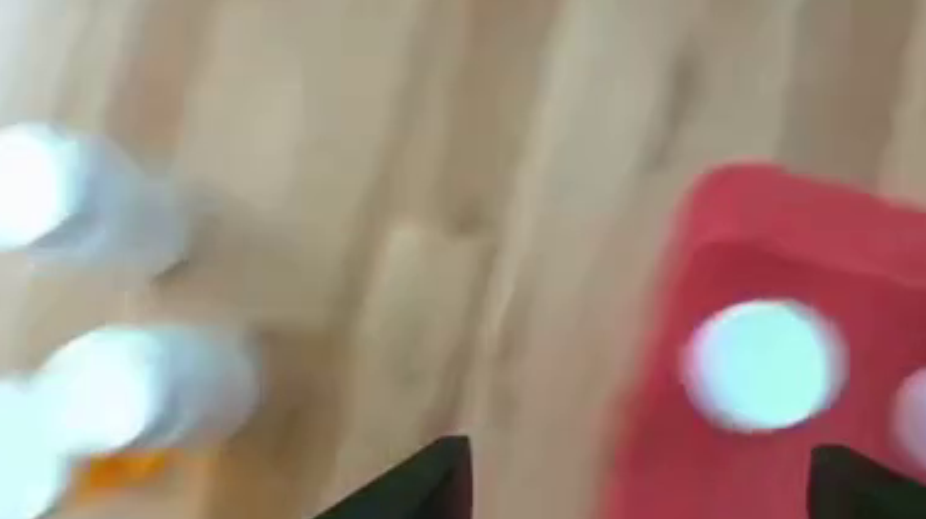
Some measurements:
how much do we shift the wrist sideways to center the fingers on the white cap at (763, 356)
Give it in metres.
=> right by 0.041
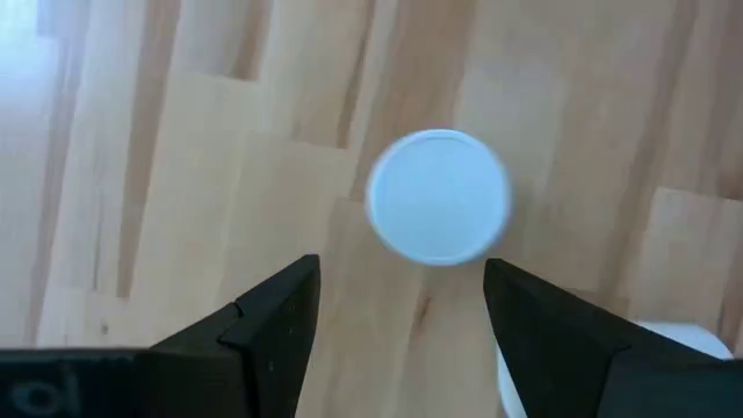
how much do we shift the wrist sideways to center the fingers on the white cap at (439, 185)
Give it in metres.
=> right by 0.006
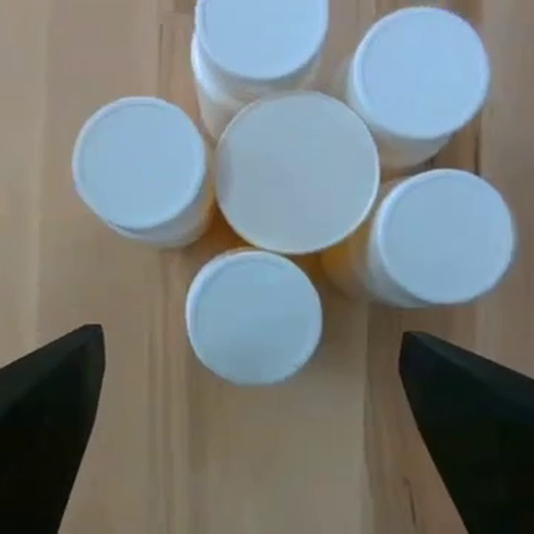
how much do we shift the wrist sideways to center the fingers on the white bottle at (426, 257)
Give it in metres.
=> right by 0.044
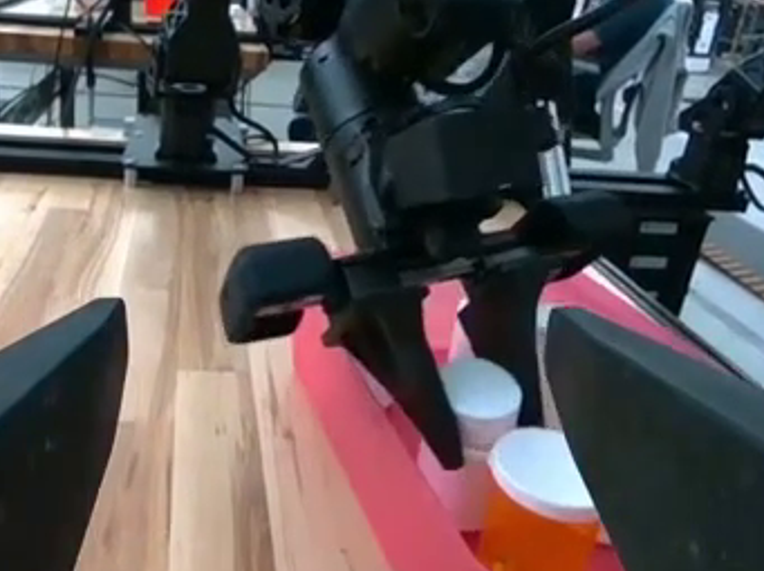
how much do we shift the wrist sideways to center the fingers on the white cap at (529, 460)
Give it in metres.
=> right by 0.085
